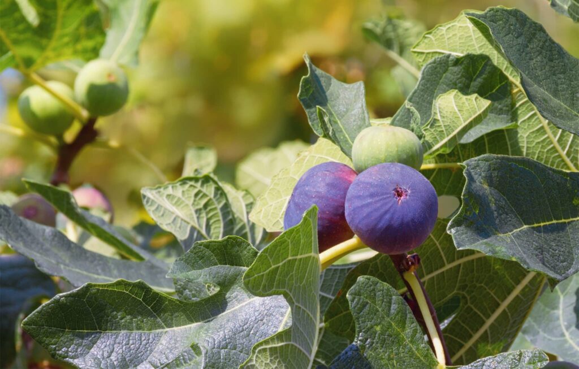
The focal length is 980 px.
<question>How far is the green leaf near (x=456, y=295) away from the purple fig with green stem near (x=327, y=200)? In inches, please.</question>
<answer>Approximately 4.6 inches.</answer>
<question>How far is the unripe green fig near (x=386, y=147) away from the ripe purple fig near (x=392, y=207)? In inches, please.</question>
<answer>Approximately 1.5 inches.</answer>
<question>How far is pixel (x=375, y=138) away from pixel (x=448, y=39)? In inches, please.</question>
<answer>Approximately 4.9 inches.</answer>
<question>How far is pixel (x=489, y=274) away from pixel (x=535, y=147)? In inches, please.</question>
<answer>Approximately 3.2 inches.</answer>
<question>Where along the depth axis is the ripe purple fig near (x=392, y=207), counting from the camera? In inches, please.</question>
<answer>Approximately 19.5 inches.</answer>
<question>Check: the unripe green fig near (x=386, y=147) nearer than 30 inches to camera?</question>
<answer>Yep.</answer>
